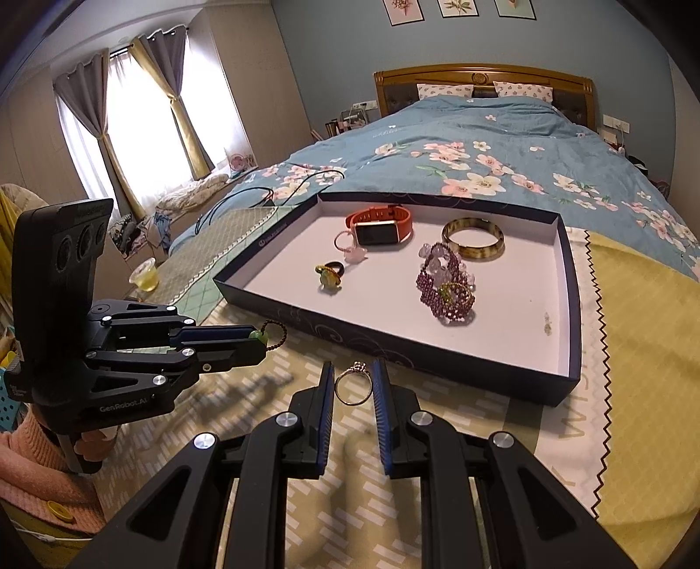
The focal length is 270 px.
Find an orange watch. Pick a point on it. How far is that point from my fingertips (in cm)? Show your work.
Where the fingertips would meet: pixel (353, 377), depth ≈ 12.9 cm
Orange watch: pixel (385, 224), depth ≈ 24.7 cm
Ahead = object depth - fingertip depth = 24.7 - 12.9 = 11.8 cm
Right of the fingertips ≈ 3.1 cm
Down from the fingertips ≈ -11.1 cm
Distance = √(ahead² + right² + down²) = √(11.8² + 3.1² + (-11.1)²) = 16.5 cm
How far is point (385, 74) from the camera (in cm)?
167.4
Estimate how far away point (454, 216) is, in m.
0.261
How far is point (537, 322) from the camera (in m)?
0.158
